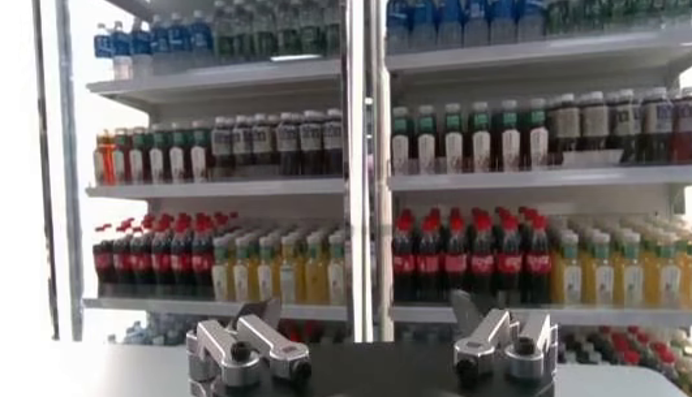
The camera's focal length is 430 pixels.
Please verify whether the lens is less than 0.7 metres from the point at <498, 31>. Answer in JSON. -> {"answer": false}
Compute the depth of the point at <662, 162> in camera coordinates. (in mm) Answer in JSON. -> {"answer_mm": 1074}
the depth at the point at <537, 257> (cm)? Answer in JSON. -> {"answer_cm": 109.7}
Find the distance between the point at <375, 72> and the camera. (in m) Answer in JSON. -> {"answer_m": 1.186}
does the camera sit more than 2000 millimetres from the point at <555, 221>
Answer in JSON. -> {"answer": false}
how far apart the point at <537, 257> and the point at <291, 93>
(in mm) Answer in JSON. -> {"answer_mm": 955}
